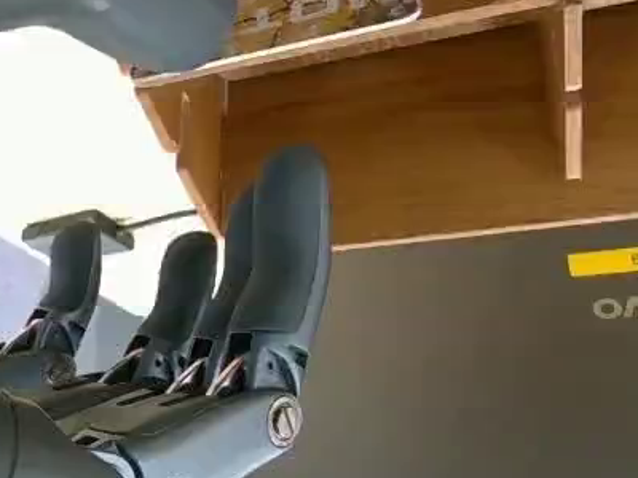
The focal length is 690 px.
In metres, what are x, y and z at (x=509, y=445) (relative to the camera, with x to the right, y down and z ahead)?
(0.070, 0.078, 0.267)

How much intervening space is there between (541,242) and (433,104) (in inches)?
5.46

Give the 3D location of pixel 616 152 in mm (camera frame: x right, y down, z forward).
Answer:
(75, -22, 187)

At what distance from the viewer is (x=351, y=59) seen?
22.4 centimetres

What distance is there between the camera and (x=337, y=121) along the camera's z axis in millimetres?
214

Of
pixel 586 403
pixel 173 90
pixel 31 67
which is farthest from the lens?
pixel 31 67

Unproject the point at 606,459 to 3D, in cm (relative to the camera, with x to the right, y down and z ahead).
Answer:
(10.1, 7.8, 25.5)

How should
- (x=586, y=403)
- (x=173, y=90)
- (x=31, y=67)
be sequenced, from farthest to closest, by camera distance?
(x=31, y=67) > (x=586, y=403) > (x=173, y=90)

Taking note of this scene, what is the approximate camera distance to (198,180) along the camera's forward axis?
0.659ft

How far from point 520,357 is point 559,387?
0.019 m

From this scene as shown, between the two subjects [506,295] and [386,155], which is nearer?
[386,155]

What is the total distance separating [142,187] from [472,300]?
248 millimetres

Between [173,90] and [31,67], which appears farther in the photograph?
[31,67]

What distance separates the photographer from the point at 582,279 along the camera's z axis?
0.305m

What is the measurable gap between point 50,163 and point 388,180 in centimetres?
29.8

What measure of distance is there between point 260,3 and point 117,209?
0.383m

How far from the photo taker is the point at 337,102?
0.714 ft

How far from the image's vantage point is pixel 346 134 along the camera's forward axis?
212 millimetres

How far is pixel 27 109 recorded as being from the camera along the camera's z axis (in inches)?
14.45

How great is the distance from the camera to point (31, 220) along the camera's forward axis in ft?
1.648

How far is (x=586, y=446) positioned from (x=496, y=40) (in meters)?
0.148

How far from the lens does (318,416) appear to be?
0.971ft

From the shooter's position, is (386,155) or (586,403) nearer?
(386,155)
